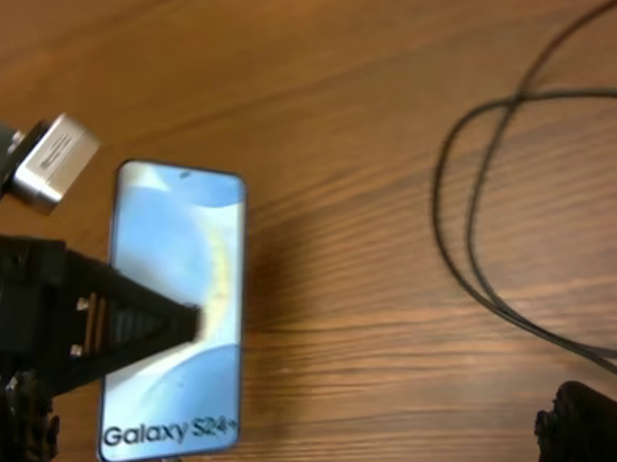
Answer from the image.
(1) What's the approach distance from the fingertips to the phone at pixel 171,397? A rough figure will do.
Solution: About 0.13 meters
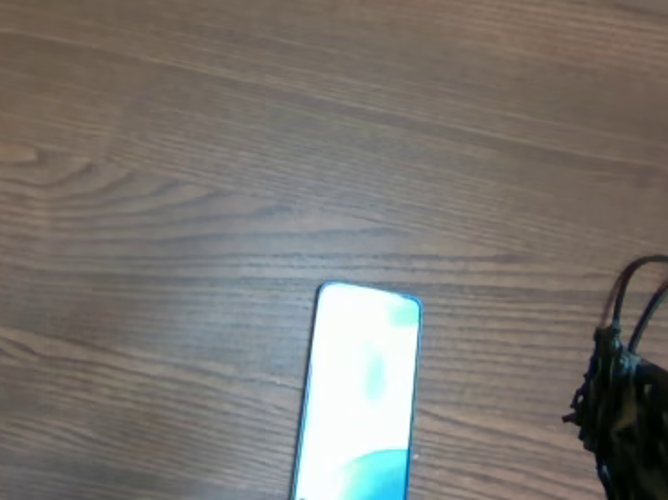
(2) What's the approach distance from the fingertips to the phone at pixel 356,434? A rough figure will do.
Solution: About 0.20 meters
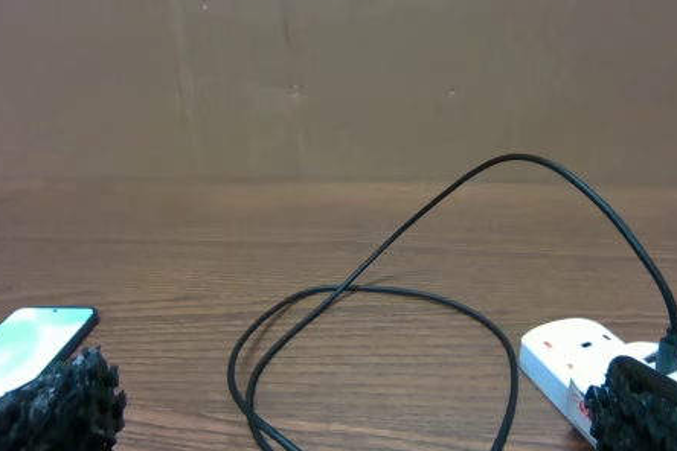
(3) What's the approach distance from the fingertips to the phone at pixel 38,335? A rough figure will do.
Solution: About 0.23 meters
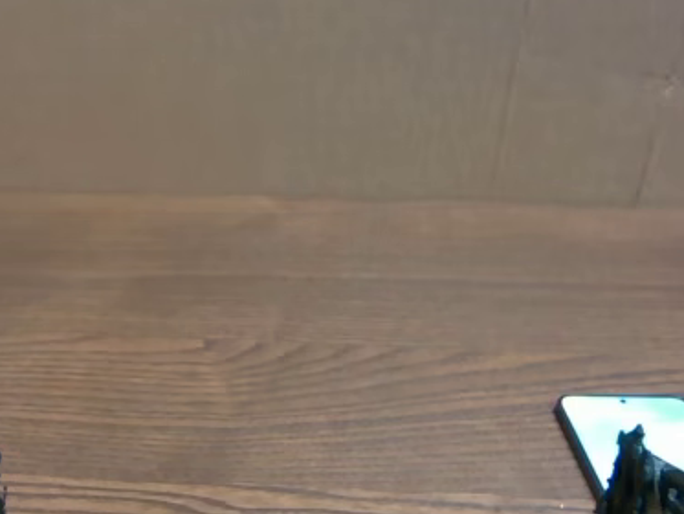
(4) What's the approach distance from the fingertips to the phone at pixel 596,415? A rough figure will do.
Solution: About 0.20 meters
